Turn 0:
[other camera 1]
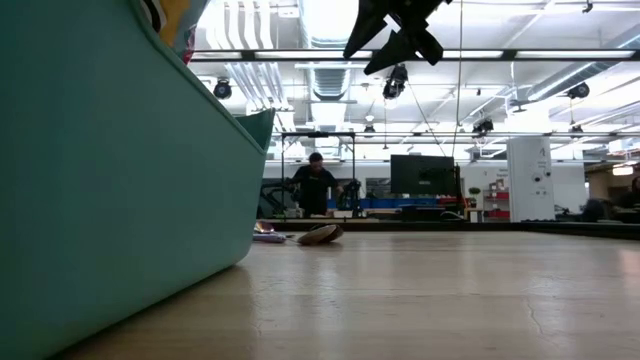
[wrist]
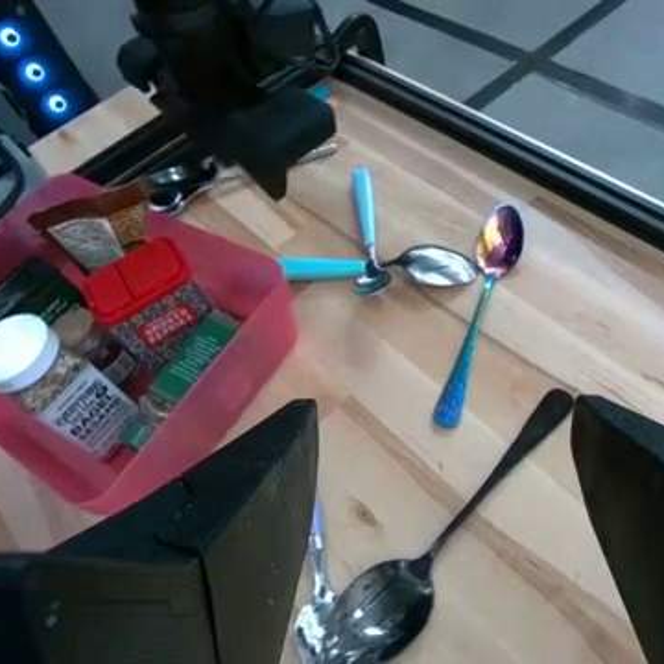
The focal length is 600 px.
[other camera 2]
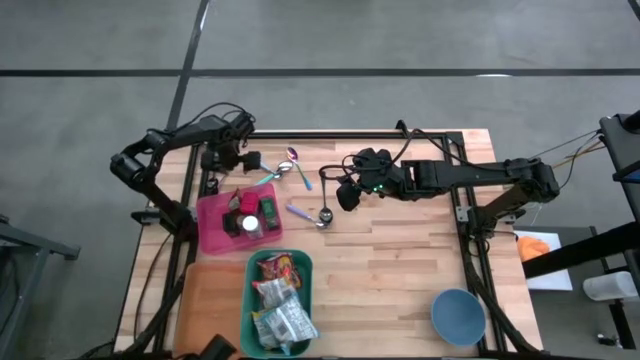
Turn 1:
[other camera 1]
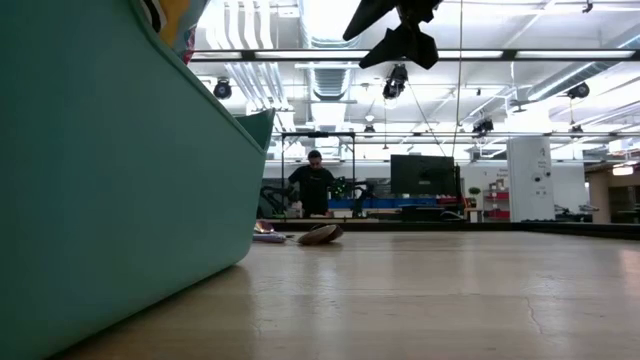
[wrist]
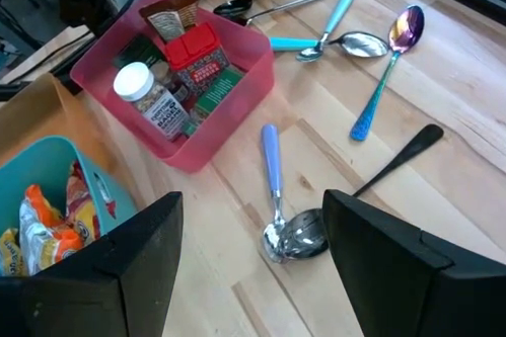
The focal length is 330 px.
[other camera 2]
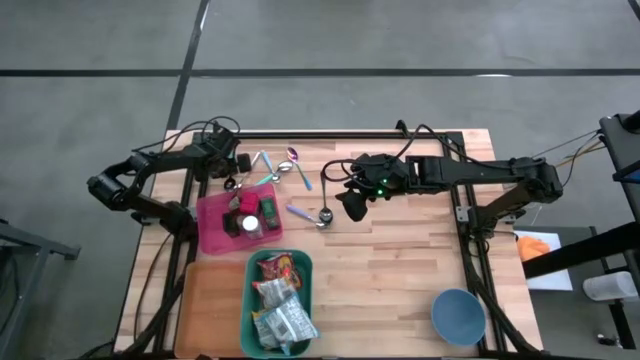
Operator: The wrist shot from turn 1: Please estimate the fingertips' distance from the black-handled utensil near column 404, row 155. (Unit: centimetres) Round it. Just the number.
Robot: 28
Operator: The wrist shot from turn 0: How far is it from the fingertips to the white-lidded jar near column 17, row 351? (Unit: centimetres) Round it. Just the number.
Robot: 31
